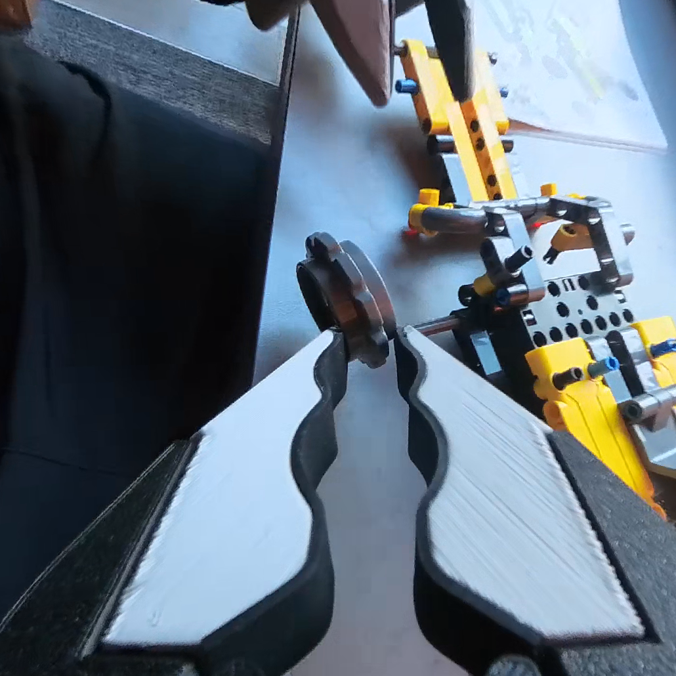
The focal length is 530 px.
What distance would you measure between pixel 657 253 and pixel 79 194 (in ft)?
0.911

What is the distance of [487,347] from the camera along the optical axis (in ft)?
0.569

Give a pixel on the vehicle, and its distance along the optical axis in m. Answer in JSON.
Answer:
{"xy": [566, 323], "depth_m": 0.179}

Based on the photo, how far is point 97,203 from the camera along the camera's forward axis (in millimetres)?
261

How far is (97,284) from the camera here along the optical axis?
0.809ft

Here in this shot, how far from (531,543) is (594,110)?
11.00 inches

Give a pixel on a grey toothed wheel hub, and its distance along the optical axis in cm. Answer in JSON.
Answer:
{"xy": [341, 290], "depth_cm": 13.8}

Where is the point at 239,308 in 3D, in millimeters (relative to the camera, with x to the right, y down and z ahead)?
(-47, -12, 275)

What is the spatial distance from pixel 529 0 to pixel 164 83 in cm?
92.0

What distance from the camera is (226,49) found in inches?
45.25

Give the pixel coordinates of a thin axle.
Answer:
(433, 323)

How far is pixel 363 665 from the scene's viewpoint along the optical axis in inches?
5.47

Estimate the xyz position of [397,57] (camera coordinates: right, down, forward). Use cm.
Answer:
(2.8, -12.0, 24.3)

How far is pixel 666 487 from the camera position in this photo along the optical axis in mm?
170

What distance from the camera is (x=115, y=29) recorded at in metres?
1.074

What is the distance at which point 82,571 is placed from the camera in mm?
71

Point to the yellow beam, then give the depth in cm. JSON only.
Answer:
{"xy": [481, 140], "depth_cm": 22.2}
